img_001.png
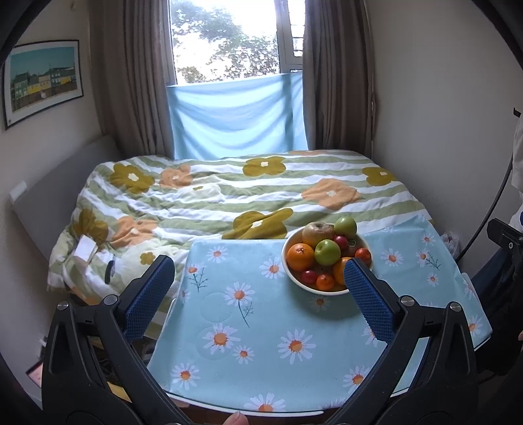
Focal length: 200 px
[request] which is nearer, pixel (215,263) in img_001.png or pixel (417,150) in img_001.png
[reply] pixel (215,263) in img_001.png
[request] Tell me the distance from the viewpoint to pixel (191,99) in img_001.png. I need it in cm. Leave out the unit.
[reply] 141.5
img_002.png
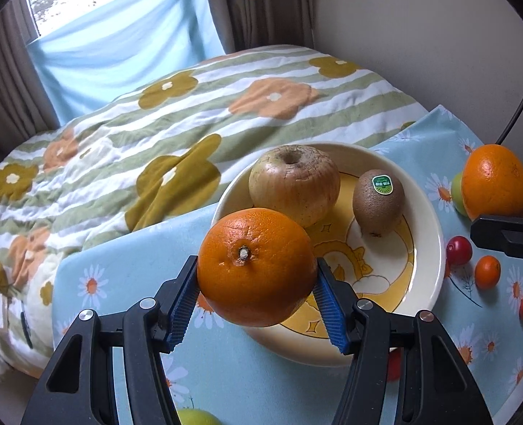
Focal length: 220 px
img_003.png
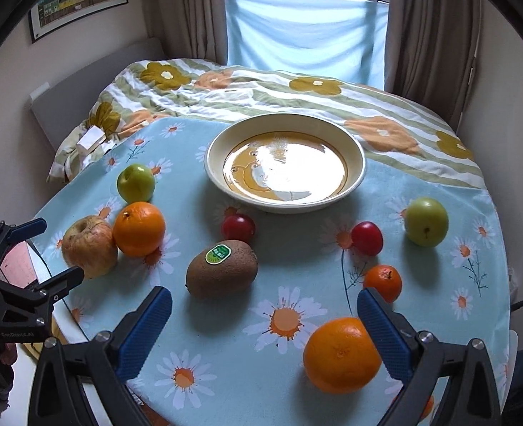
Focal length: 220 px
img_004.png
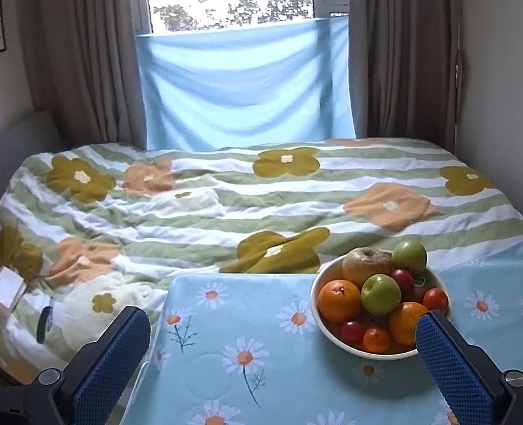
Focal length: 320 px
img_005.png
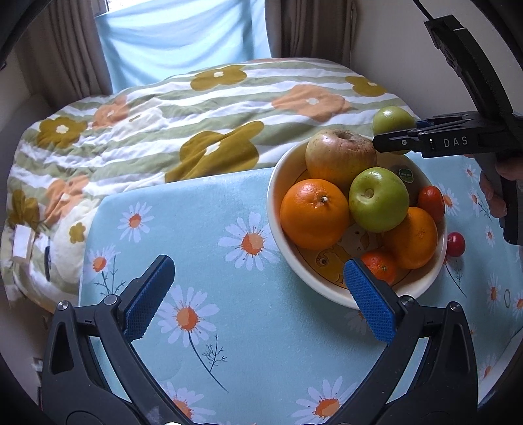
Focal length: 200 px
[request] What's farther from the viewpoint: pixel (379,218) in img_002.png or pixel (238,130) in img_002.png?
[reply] pixel (238,130) in img_002.png
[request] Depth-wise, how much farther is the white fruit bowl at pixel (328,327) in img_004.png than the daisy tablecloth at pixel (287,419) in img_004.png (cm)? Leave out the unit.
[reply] 8.7
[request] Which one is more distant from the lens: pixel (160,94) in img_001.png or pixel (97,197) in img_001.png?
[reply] pixel (160,94) in img_001.png
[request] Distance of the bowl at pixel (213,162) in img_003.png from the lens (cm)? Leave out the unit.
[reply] 26.6
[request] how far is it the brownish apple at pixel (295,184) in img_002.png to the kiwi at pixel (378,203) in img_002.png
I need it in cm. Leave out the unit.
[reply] 7.6
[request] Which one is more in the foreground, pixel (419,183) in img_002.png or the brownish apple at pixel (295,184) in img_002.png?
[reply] brownish apple at pixel (295,184) in img_002.png
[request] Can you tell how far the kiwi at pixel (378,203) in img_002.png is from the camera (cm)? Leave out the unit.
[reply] 16.6
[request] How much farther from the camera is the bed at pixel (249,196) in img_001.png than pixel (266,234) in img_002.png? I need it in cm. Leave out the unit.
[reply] 91.9
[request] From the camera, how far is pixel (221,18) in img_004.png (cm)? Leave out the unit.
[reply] 140.1
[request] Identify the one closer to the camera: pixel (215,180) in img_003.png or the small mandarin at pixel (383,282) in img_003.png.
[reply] small mandarin at pixel (383,282) in img_003.png
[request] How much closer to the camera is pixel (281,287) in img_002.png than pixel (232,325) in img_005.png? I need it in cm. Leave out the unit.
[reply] 6.3
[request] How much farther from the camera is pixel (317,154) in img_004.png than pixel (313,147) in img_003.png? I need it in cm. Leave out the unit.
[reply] 95.0
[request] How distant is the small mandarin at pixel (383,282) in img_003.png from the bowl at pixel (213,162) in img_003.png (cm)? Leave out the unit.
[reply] 22.8
